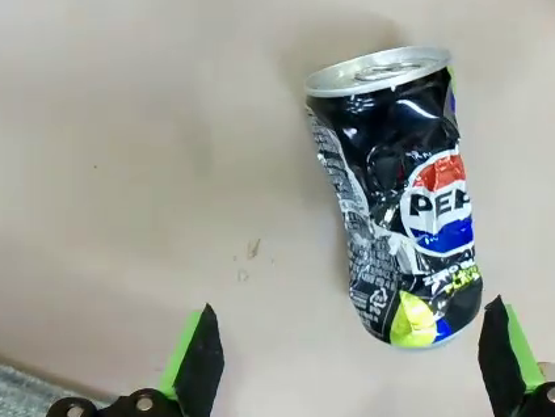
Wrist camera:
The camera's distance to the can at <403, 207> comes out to 15.5 cm.
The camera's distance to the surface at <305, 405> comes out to 24.1 cm.
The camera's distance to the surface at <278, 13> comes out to 16.3 cm.
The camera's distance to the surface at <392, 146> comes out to 14.3 cm.
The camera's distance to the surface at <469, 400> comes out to 26.8 cm.
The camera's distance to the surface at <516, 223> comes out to 21.9 cm.
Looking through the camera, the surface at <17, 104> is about 15.9 cm away.
